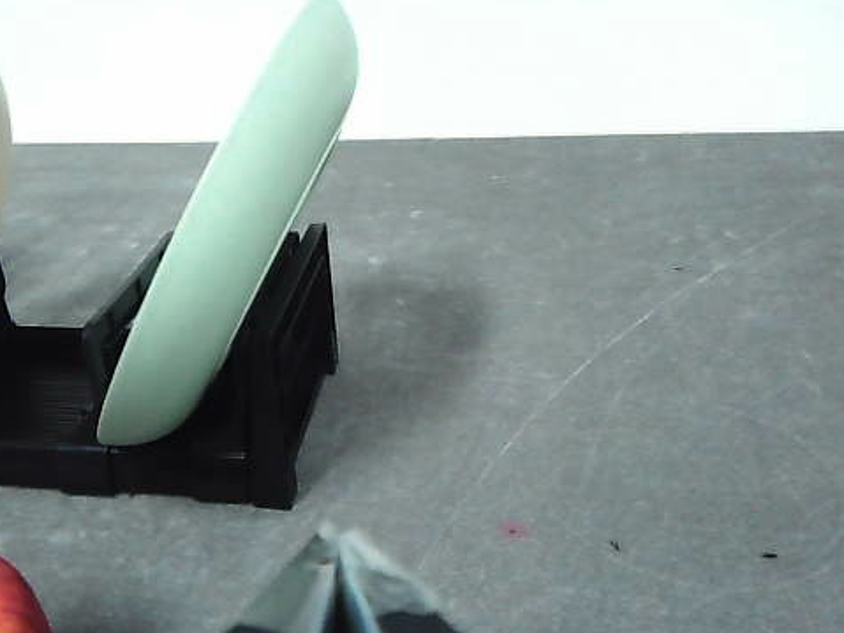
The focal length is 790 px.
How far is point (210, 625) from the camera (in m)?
0.278
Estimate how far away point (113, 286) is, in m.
0.522
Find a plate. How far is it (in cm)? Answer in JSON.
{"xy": [261, 171], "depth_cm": 23.9}
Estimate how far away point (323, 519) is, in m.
0.320
